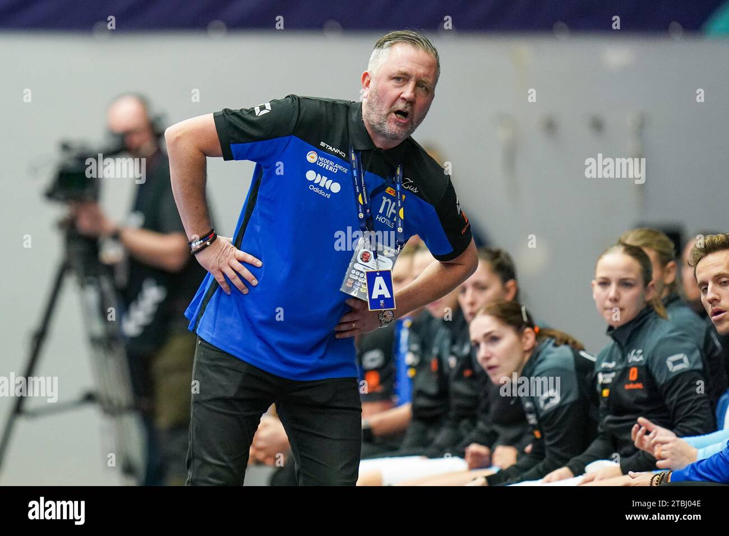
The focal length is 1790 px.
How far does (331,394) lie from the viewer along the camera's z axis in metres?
4.47

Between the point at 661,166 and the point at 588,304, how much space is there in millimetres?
698

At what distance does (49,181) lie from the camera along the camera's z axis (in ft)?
27.9

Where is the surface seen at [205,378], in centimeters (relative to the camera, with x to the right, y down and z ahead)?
(-39, 27, 441)

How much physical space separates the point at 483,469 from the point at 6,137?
9.33 feet

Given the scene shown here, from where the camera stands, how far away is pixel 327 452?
441cm

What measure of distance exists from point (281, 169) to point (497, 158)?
395cm

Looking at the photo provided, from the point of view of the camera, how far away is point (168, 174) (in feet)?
27.9

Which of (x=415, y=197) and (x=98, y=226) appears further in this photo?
(x=98, y=226)

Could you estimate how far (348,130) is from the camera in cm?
461

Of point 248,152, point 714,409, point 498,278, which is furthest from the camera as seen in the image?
point 498,278

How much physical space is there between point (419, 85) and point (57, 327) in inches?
177

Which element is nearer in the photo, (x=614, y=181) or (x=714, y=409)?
(x=714, y=409)

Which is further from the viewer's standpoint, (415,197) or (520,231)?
(520,231)

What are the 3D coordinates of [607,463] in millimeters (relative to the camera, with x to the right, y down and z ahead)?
(885, 711, 6504)

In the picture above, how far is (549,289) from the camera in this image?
26.7 feet

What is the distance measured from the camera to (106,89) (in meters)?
8.45

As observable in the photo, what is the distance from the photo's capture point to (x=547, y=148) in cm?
817

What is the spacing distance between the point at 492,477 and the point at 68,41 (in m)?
2.95

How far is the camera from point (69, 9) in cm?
825

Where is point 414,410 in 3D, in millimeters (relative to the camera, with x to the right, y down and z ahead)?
(233, 670, 8391)

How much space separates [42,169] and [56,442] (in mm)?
1298

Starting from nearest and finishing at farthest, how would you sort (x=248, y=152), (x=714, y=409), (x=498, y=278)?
(x=248, y=152), (x=714, y=409), (x=498, y=278)
